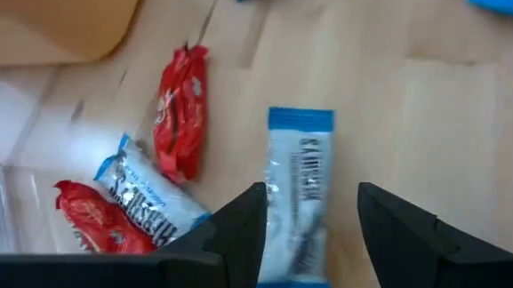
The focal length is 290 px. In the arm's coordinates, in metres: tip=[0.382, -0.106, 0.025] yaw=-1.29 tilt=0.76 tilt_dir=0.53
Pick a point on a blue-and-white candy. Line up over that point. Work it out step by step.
Blue-and-white candy: at (299, 188)
Spot straight below the gripper: (320, 203)
Gap right in the picture ≈ -0.008 m
Gap up in the picture ≈ 0.007 m
Picture right, in the arm's axes = (cos(yaw), sin(yaw)) = (cos(-1.29), sin(-1.29)) = (0.277, -0.961)
Picture up, in the arm's axes = (-sin(yaw), cos(yaw)) = (0.961, 0.277)
Move = gap right × picture right + gap up × picture up = -0.008 × (0.277, -0.961) + 0.007 × (0.961, 0.277) = (0.005, 0.010) m
Target = tip + move = (0.382, -0.106) + (0.005, 0.010) = (0.387, -0.096) m
Length of the move = √(0.005² + 0.010²) = 0.011 m
Lined up before moving (within 0.02 m)? 0.011 < 0.02, so yes
